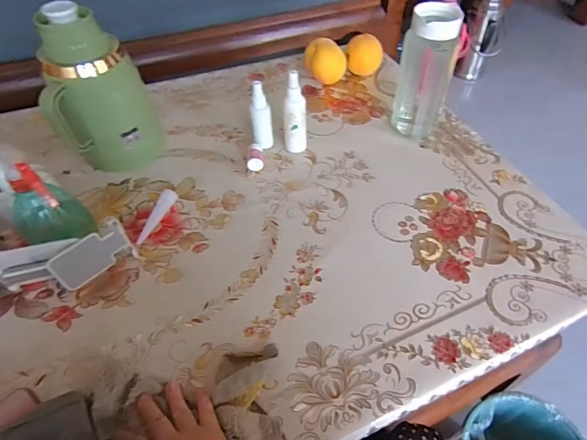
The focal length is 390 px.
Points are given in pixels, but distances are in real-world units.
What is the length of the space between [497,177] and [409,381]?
0.41 meters

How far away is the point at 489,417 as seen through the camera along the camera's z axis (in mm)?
645

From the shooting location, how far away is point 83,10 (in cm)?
59.6

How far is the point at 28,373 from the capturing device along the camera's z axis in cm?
47.4

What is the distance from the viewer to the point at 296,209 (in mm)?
634

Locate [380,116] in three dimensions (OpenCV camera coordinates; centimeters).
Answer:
(17.8, -20.6, 79.7)

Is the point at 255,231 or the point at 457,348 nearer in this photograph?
the point at 457,348

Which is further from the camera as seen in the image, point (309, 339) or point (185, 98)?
point (185, 98)

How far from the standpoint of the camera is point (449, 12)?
615mm

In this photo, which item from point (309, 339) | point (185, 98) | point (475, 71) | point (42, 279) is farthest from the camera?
point (475, 71)

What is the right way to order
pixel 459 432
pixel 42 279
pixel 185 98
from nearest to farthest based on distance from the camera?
1. pixel 42 279
2. pixel 459 432
3. pixel 185 98

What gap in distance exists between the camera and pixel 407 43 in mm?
664

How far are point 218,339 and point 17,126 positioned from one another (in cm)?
59.5

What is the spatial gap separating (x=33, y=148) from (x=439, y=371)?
74.8cm

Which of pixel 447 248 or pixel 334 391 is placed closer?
pixel 334 391

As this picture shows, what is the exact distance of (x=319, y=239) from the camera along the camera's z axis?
589mm

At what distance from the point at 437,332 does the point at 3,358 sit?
532mm

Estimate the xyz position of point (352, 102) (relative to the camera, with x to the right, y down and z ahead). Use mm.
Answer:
(126, -240, 834)

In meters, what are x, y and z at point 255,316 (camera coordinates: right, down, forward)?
(-0.048, 0.128, 0.507)

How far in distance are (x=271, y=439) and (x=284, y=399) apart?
0.157 feet

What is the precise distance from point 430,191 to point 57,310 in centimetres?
57.2

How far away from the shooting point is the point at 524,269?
53.3 cm

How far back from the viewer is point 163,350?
0.48 metres
